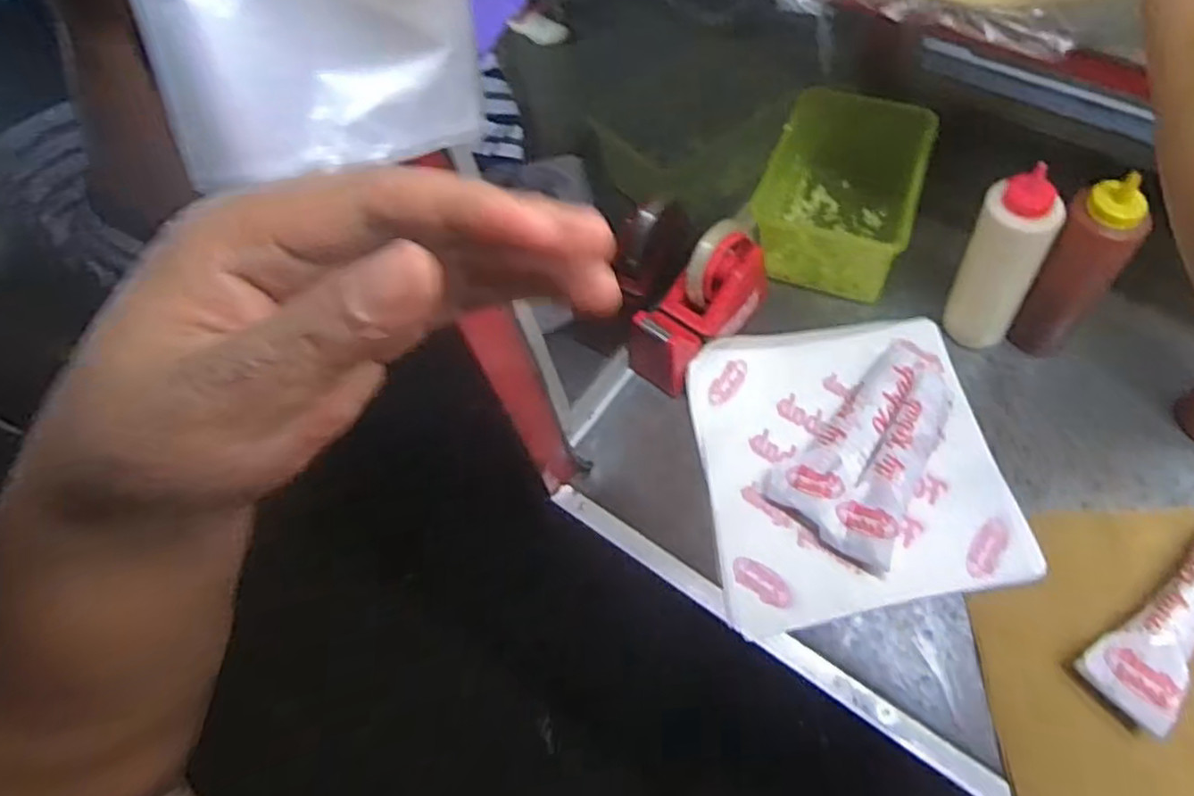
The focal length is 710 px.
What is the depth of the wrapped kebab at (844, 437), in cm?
63.7
